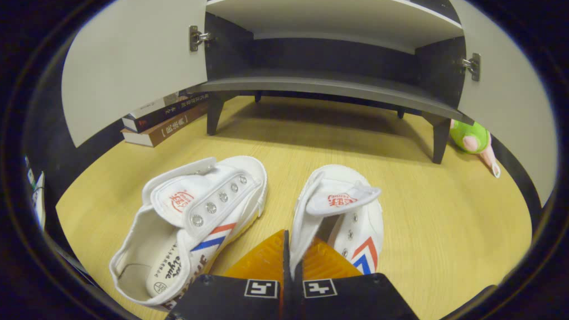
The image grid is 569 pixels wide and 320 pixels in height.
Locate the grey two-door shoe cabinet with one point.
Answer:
(332,13)

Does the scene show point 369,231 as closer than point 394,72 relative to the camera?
Yes

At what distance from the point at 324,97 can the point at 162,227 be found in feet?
1.90

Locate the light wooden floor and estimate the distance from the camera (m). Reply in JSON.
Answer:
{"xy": [433, 224], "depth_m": 0.154}

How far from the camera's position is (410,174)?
237mm

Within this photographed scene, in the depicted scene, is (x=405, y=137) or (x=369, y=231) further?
(x=405, y=137)

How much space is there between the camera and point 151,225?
9.8 cm

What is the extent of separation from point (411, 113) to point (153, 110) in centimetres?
75.4

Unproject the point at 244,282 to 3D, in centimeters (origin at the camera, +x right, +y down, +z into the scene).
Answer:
(-1.9, 6.5, 6.3)

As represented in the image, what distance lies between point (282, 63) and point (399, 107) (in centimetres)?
38.1

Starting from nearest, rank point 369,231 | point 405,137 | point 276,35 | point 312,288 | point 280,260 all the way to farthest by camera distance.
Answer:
1. point 312,288
2. point 280,260
3. point 369,231
4. point 405,137
5. point 276,35

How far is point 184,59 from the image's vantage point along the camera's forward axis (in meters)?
0.20

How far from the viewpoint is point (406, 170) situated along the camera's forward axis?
245mm

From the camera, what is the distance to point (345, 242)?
0.369ft

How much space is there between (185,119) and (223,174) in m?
0.34

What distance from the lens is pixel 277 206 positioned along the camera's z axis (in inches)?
7.82

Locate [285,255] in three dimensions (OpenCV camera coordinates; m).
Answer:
(0.001, 0.073, 0.104)

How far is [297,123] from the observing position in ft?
1.27

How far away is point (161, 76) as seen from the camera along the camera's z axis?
0.17 m
